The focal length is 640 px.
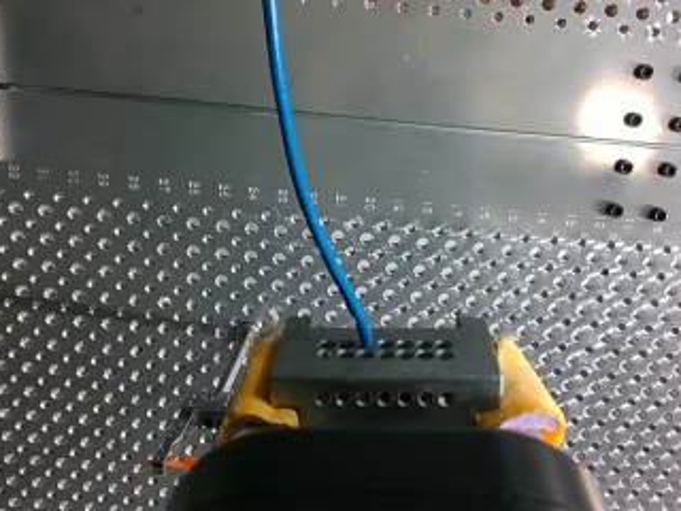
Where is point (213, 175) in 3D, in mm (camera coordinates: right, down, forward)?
(-85, -54, 440)

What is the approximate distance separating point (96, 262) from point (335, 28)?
0.23m

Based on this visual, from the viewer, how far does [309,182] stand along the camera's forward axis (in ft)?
1.44

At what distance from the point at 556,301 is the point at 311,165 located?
199 mm

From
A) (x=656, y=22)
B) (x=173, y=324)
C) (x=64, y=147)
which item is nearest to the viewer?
(x=656, y=22)

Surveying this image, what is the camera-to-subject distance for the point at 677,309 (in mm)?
451

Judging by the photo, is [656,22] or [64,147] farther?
[64,147]

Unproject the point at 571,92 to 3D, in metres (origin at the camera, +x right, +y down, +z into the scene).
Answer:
(0.150, -0.106, 0.413)

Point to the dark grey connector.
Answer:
[384,354]

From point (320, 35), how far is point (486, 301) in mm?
213

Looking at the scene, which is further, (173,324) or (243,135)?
(173,324)

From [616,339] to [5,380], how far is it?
45.3 centimetres

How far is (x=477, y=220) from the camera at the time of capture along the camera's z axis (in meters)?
0.44

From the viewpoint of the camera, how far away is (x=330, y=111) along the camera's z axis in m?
0.42

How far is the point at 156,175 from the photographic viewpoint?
17.38 inches

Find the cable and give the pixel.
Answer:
[294, 179]

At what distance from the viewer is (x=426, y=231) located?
1.455 ft

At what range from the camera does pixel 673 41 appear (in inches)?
15.80

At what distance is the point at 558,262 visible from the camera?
1.462 ft
